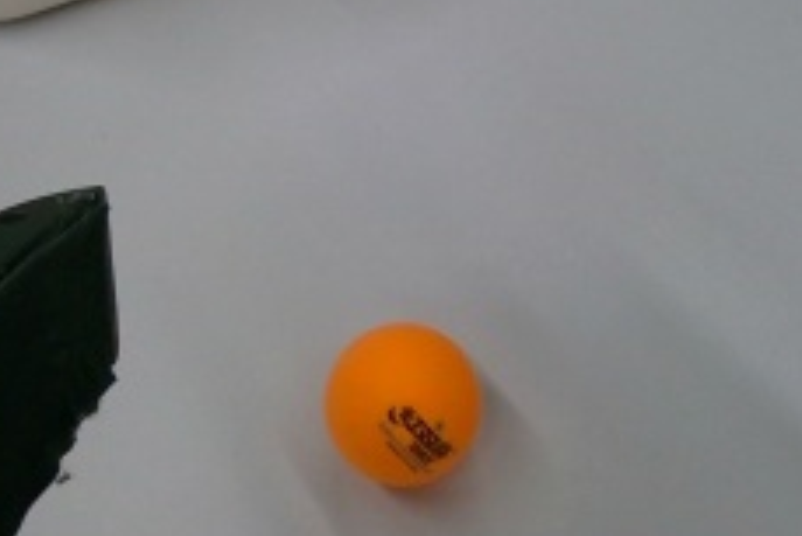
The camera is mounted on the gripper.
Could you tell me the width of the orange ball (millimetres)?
around 36 mm
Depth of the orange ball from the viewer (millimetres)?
around 178 mm
